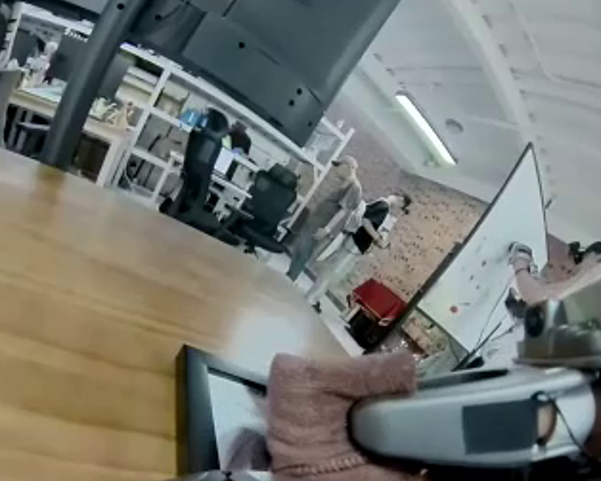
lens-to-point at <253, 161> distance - 345.1 centimeters
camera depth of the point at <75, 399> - 8.7 centimeters
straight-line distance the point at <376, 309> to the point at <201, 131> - 269.4 centimeters
